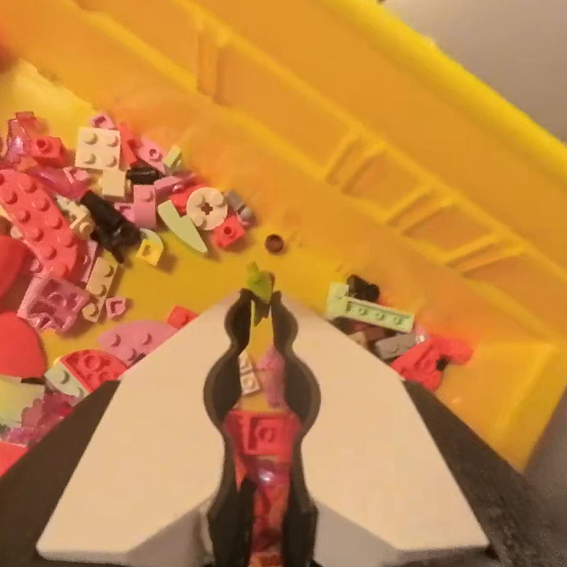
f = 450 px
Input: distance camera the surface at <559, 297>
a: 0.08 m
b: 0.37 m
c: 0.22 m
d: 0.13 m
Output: d: 0.13 m
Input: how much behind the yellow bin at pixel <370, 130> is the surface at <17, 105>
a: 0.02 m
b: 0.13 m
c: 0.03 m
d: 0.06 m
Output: d: 0.06 m
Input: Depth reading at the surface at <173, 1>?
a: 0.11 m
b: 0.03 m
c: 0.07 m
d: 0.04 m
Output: a: 0.11 m
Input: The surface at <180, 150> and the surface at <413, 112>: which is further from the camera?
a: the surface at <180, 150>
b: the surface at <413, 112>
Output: a: the surface at <180, 150>
